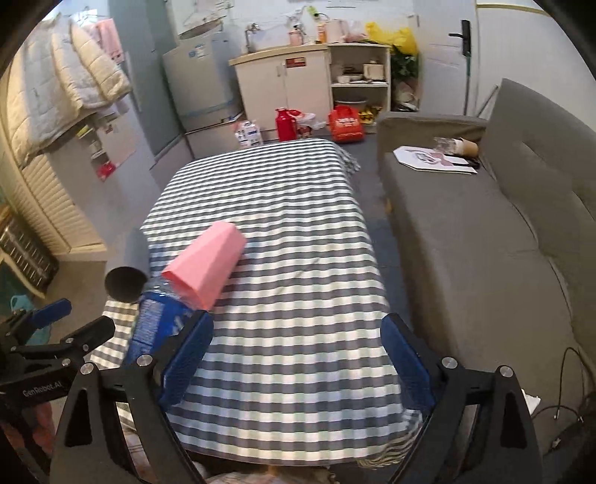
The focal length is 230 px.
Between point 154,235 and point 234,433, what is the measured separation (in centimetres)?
34.4

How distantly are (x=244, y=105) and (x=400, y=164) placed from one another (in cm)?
144.2

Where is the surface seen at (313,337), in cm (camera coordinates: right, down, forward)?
(1.5, 8.4, 21.1)

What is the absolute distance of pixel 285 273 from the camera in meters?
0.264

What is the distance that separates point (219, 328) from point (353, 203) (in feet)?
0.818

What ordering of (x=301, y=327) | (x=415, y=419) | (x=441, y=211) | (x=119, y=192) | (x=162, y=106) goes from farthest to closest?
(x=162, y=106)
(x=119, y=192)
(x=441, y=211)
(x=301, y=327)
(x=415, y=419)

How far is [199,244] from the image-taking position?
0.778ft

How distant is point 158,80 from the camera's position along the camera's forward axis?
3.984 feet

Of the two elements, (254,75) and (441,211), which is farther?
(254,75)

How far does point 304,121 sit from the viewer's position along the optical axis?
1.443 metres

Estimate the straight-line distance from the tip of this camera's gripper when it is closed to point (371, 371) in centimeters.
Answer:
10.7

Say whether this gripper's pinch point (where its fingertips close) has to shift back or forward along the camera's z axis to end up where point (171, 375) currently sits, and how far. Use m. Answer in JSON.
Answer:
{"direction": "back", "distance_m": 0.064}

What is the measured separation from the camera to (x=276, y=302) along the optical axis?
0.241 meters

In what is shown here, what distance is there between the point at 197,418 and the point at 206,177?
452 millimetres

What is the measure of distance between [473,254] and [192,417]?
0.660m

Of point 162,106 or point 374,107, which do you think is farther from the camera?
point 374,107

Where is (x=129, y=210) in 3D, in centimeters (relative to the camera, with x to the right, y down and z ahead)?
(-104.7, -25.0, 113.7)

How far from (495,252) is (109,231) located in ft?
5.571

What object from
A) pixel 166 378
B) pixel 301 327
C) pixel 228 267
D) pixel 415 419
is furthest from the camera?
pixel 228 267

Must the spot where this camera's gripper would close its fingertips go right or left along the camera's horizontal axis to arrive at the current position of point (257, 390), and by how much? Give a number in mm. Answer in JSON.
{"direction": "left", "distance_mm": 38}

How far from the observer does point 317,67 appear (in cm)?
131.6

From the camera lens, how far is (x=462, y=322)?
0.377 meters

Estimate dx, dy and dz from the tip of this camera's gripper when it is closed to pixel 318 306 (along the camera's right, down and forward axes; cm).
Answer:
(2.0, 2.2, 10.2)

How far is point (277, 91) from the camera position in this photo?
4.871 feet

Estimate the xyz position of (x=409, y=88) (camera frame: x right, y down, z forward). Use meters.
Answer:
(1.000, -1.450, 1.503)

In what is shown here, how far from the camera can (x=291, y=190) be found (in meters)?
0.372

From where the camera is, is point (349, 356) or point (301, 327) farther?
point (301, 327)
